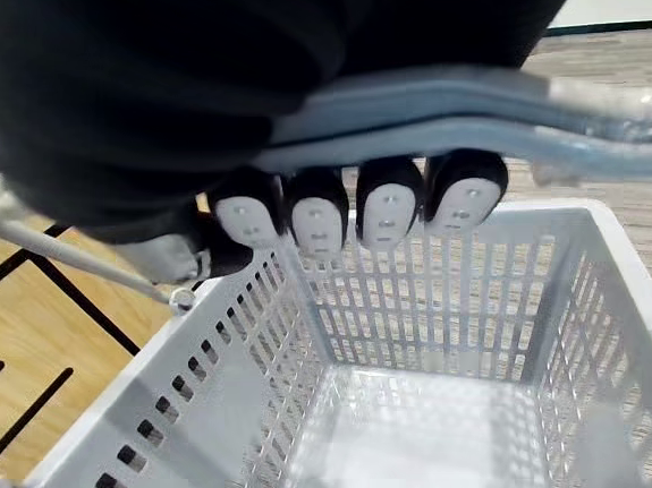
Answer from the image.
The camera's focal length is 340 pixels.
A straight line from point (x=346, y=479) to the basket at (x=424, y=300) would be 187 millimetres long.
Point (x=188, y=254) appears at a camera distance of 86 millimetres.
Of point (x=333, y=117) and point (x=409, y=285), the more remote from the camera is point (x=409, y=285).
